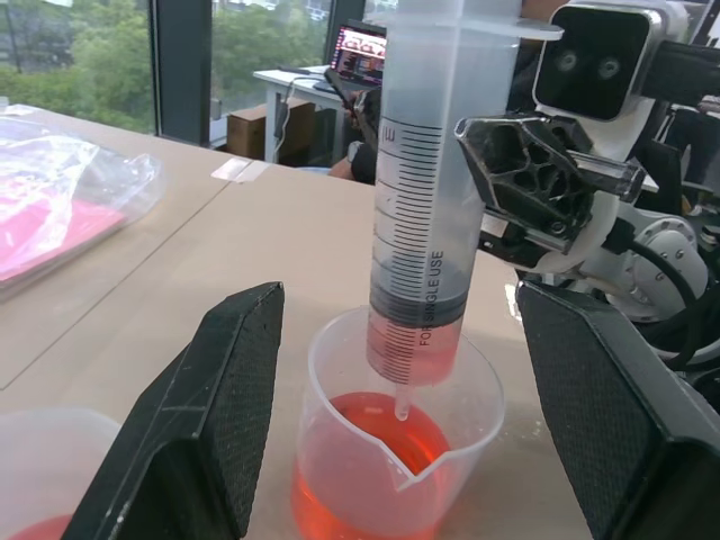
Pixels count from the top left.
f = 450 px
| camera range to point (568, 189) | 14.6 cm. |
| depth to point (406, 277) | 16.4 cm. |
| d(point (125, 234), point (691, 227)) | 45.4 cm. |
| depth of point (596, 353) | 6.9 cm. |
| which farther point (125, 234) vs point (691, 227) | Point (125, 234). |
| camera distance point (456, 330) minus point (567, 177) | 4.1 cm. |
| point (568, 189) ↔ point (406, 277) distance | 6.2 cm. |
